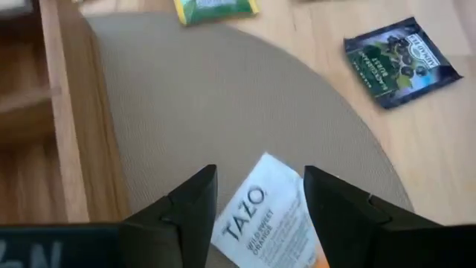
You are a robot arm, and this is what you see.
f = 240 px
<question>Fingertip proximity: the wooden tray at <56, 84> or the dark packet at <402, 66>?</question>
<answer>wooden tray</answer>
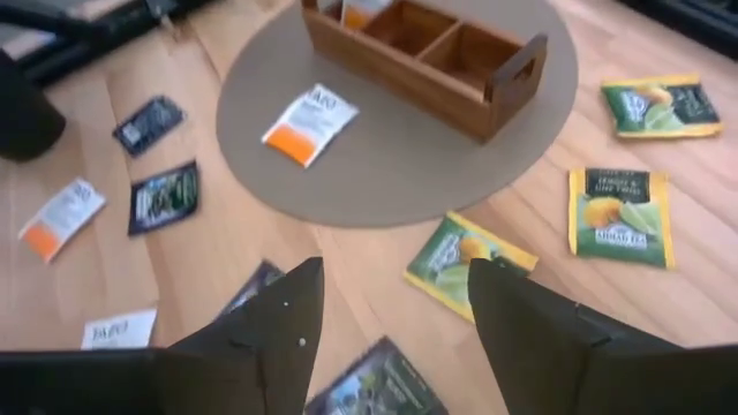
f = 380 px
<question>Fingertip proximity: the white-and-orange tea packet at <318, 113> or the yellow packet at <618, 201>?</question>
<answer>yellow packet</answer>
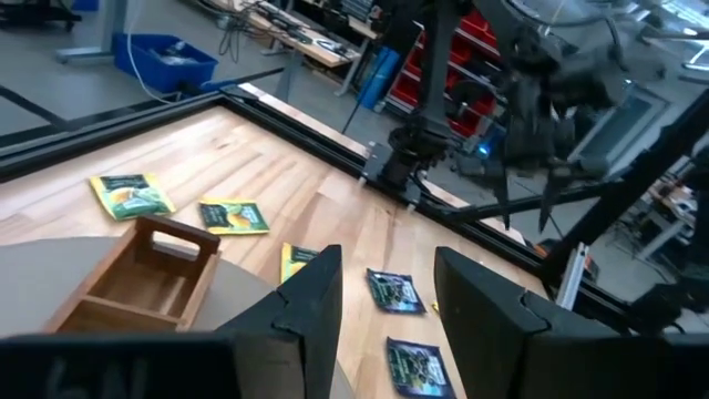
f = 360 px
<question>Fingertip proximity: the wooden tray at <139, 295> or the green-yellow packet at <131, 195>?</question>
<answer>wooden tray</answer>
